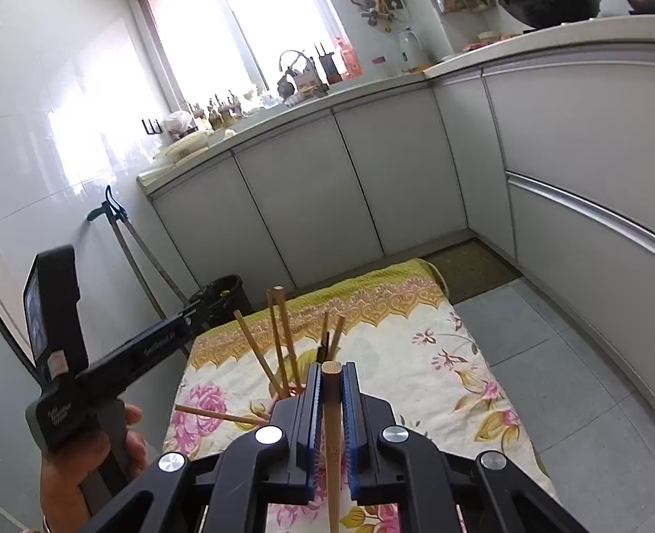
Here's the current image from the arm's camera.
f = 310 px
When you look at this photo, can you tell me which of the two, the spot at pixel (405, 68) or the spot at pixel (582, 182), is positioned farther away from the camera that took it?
the spot at pixel (405, 68)
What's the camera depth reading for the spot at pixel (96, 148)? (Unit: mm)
approx. 856 mm
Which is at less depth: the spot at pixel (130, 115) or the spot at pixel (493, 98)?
the spot at pixel (493, 98)
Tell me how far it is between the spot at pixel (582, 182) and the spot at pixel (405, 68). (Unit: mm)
approx. 1269 mm
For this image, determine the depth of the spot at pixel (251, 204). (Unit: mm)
approx. 1199 mm
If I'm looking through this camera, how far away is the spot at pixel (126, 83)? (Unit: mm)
approx. 1163 mm
